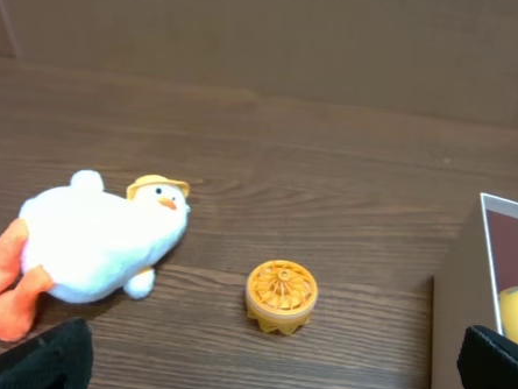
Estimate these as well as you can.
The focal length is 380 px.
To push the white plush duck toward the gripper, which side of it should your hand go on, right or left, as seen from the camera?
left
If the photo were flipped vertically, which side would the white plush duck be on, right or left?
left
